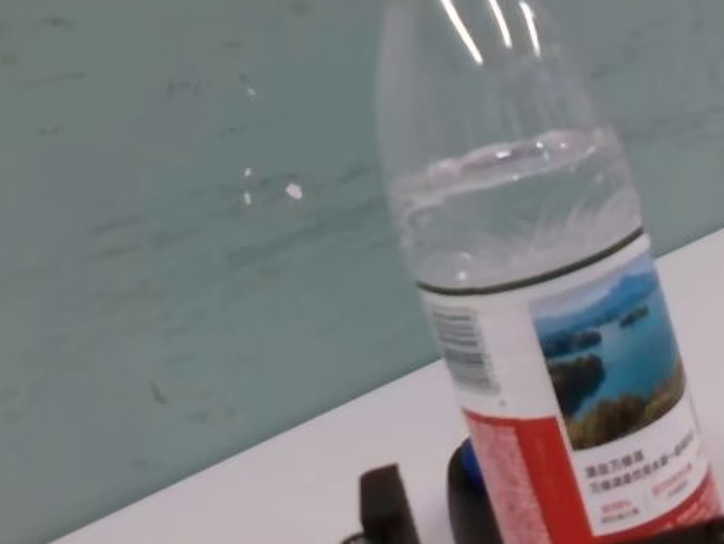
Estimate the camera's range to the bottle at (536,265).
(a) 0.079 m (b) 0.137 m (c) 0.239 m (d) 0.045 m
(c)
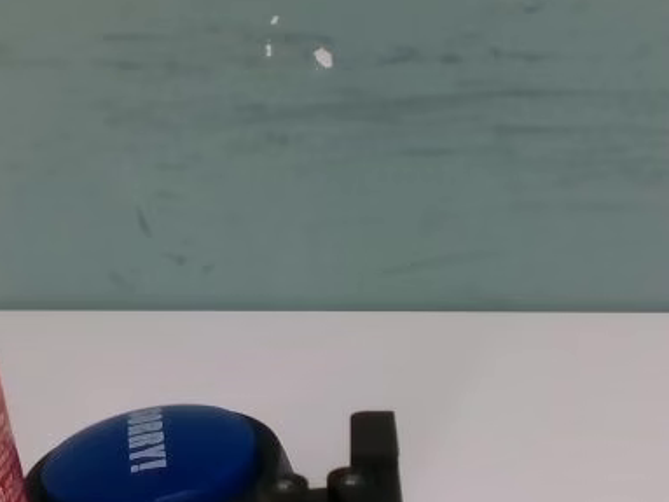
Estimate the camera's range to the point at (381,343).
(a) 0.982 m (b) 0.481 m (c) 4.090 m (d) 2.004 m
(b)
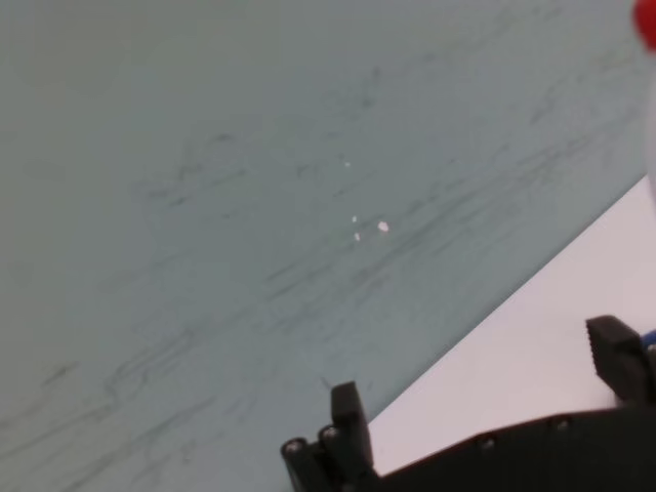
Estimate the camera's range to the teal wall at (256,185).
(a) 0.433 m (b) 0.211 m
(a)
